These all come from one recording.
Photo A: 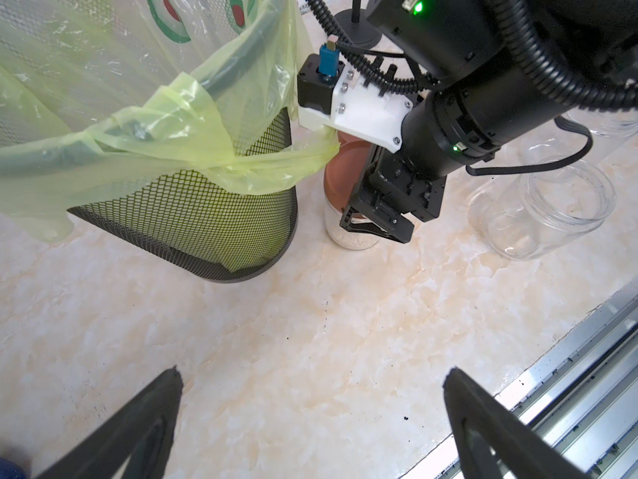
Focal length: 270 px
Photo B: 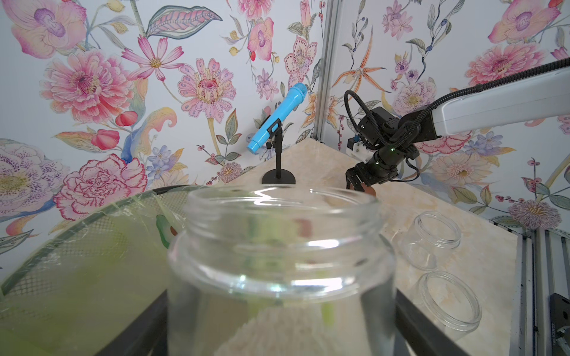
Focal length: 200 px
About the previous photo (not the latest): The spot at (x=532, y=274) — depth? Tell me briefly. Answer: The spot at (x=532, y=274) is at a depth of 351 mm.
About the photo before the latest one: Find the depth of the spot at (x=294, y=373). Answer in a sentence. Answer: Seen from the camera, the spot at (x=294, y=373) lies at a depth of 316 mm.
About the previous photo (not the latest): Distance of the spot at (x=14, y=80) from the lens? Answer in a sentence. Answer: The camera's distance to the spot at (x=14, y=80) comes out to 179 mm.
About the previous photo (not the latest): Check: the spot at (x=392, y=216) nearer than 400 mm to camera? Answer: yes
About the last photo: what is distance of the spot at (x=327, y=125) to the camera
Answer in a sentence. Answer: The estimated depth of the spot at (x=327, y=125) from the camera is 901 mm.
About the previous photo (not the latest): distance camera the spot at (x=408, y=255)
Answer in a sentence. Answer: The picture puts the spot at (x=408, y=255) at a depth of 364 mm.
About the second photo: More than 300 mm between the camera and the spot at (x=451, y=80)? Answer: yes
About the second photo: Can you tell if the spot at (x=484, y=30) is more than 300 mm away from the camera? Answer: yes
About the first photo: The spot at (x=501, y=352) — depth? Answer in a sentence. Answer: The picture puts the spot at (x=501, y=352) at a depth of 319 mm.
